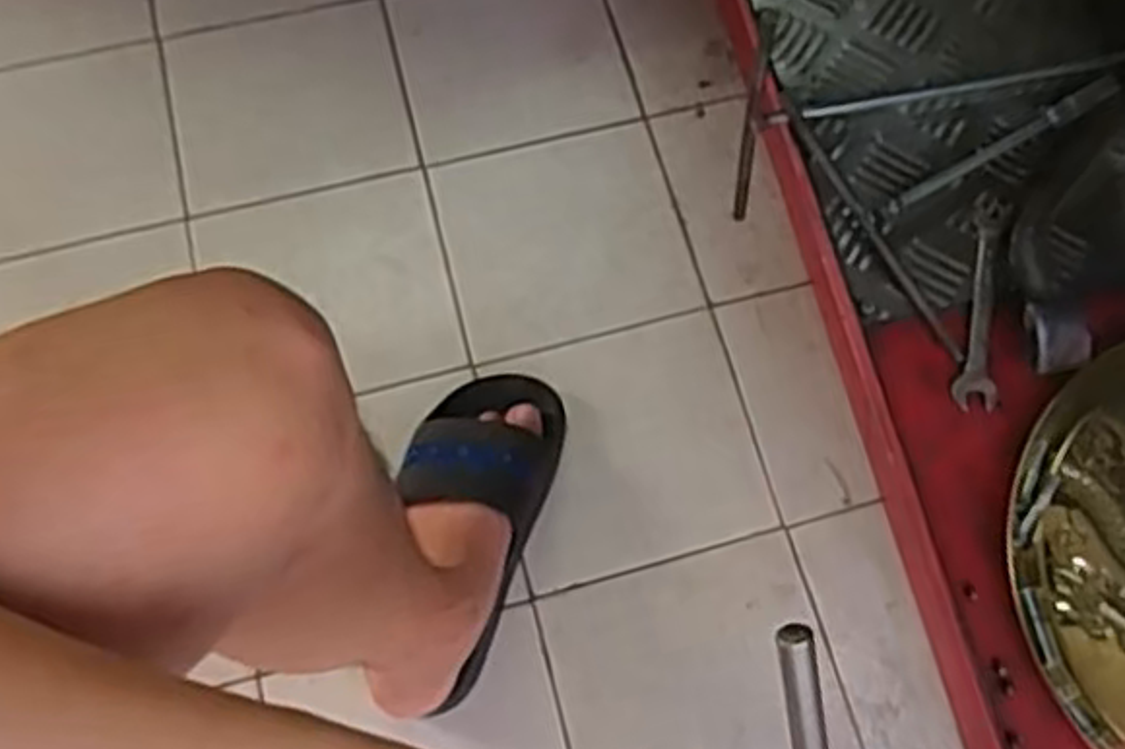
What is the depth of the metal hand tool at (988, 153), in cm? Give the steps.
Edges: (882, 217), (1117, 81)
True span parallel to the image plane ≈ 15.1 cm
Span in pixels = √((1117 - 882)² + (217 - 81)²) = 272 px
Focal length ≈ 1200 px
Distance from the camera = focal length × true span / span in pixels = 1200 × 15.1 / 272 = 66.6 cm
